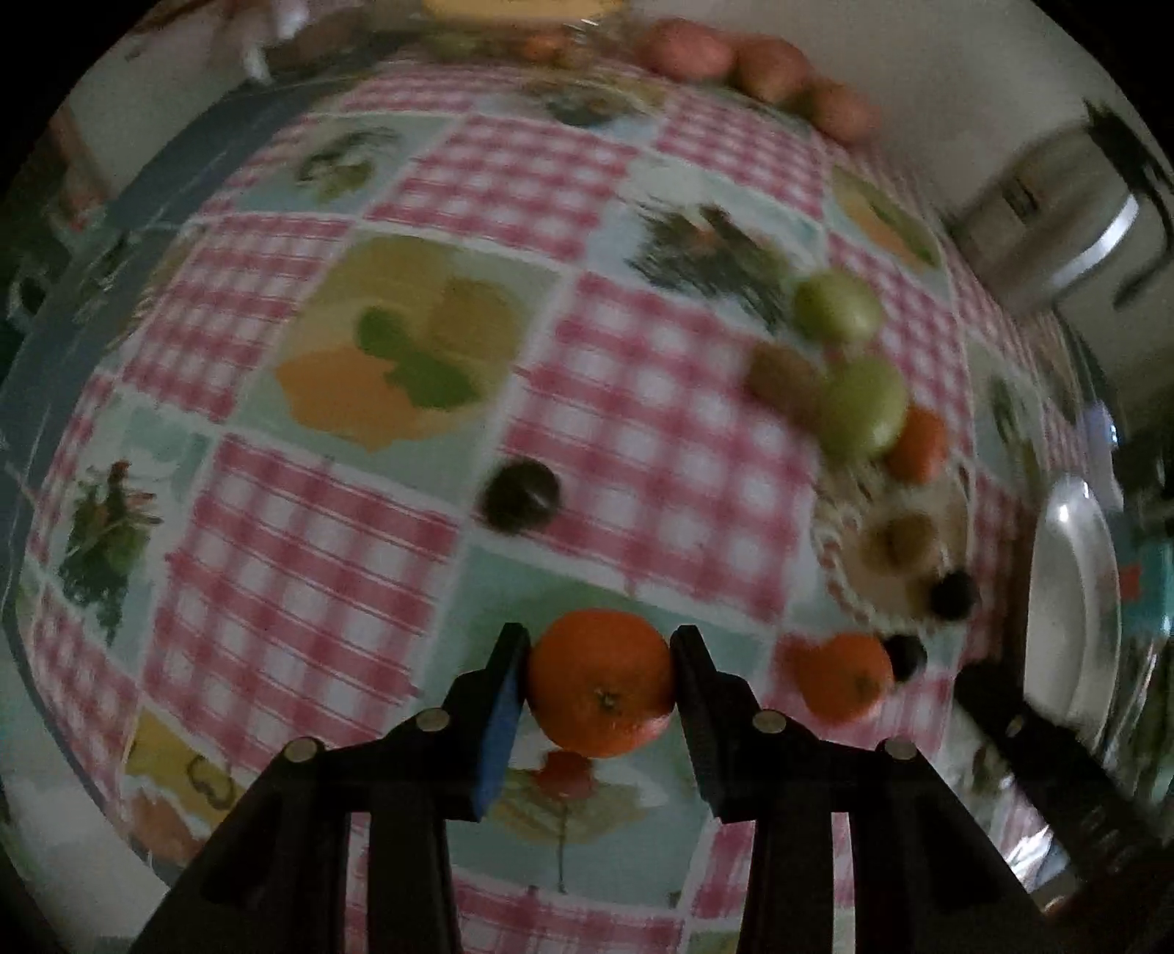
**How wide is the smooth round orange near (600, 682), for grasping purposes, in centimetres? No need to be exact.**
3 cm.

